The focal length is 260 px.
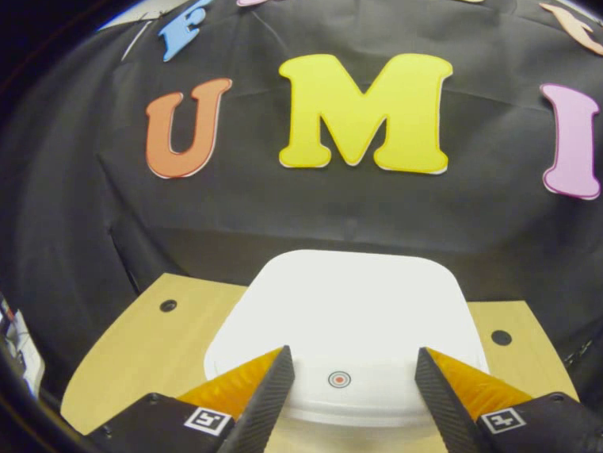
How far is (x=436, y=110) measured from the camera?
15.27 inches

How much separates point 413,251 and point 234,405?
49.2cm

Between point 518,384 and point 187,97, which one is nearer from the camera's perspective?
point 518,384

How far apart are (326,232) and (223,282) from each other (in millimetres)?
362

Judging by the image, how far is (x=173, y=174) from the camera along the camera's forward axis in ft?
2.032

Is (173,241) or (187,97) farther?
(173,241)

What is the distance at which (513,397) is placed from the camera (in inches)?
2.04

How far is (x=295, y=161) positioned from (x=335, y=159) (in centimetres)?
8.6

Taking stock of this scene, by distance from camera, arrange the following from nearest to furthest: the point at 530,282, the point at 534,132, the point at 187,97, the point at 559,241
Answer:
the point at 534,132 → the point at 559,241 → the point at 530,282 → the point at 187,97

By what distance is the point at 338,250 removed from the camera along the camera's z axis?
54.7cm

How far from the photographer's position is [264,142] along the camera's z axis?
526 mm

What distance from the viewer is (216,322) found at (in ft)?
1.753

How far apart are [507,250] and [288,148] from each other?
1.779 ft

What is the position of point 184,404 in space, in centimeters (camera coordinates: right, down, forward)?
(-5.5, 7.7, 7.0)

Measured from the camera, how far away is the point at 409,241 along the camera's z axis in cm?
48.9

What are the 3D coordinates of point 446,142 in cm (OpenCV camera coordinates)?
(26.3, -19.4, 40.2)

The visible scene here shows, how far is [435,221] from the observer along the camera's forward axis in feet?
1.499
